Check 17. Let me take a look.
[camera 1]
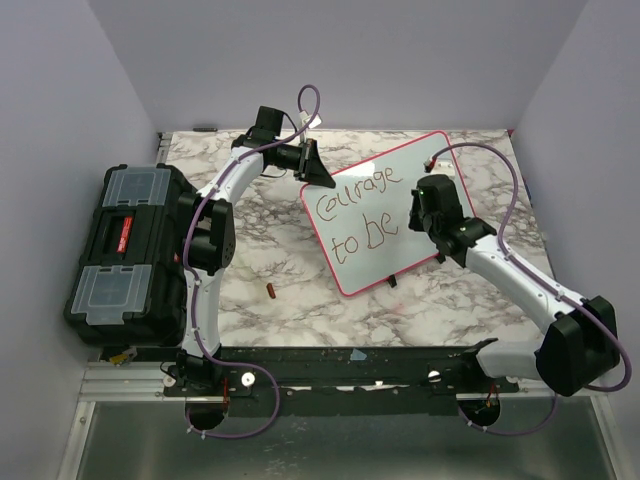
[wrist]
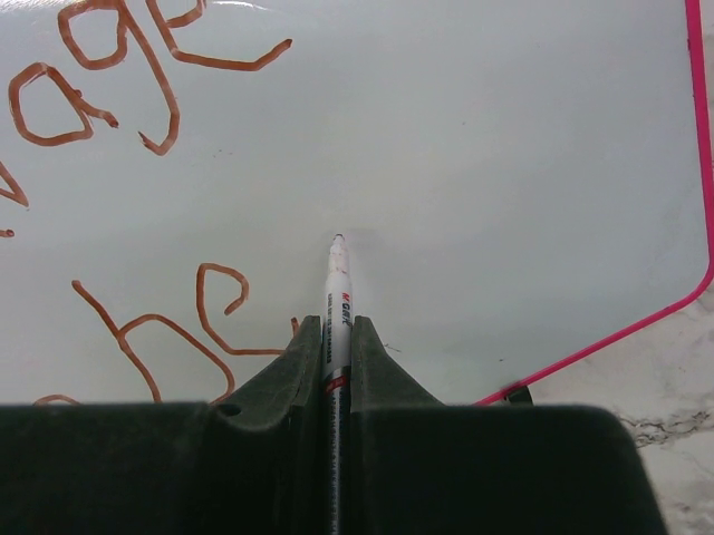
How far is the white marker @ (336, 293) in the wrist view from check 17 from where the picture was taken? 15.1 cm
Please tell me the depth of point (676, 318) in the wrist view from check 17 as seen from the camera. 28.5 cm
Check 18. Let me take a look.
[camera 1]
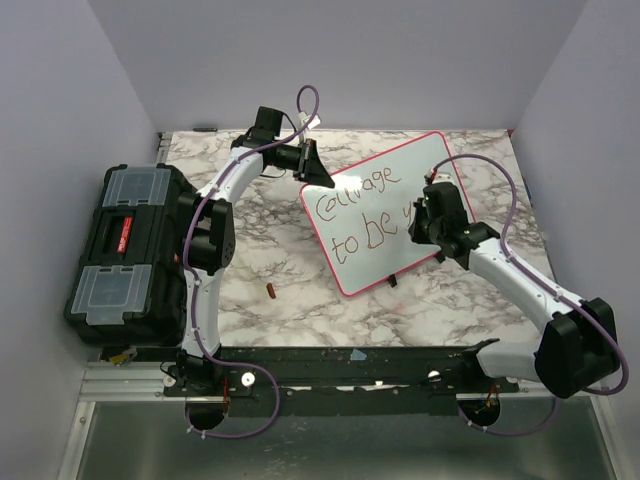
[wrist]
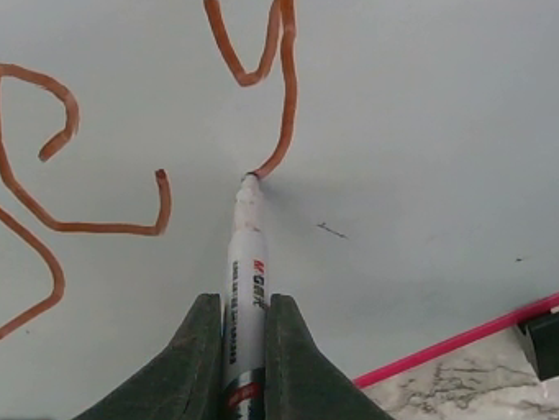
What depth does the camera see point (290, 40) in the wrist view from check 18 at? 16.1 cm
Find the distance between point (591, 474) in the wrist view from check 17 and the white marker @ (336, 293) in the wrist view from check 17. 12.1 cm
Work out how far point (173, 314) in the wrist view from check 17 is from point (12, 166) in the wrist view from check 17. 8.5 cm
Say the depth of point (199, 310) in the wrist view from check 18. 12.8 cm
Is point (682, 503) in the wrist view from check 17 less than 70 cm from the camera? yes
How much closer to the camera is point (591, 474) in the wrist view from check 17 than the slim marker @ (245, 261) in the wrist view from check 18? 11.8 cm
